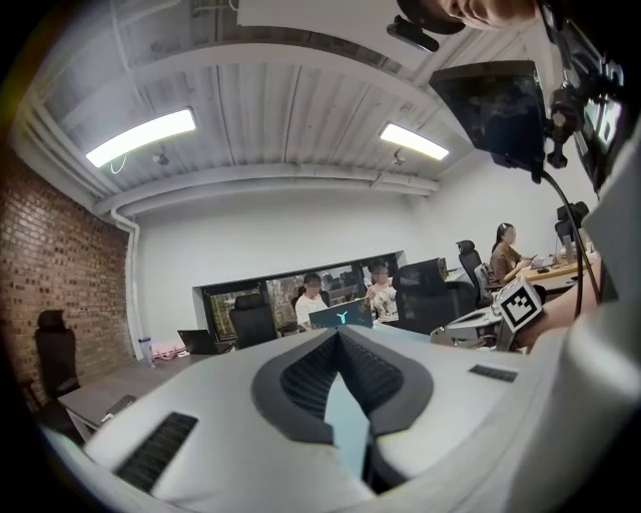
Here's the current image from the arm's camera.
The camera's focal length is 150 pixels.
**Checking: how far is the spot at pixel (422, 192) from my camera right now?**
2.44 m.

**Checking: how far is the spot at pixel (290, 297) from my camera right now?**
2.09 m.

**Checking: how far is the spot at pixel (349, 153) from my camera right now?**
1.98 m.

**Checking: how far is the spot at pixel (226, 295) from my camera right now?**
1.84 m.

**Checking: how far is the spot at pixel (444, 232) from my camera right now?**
2.40 m.

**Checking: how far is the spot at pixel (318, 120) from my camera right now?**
1.38 m.

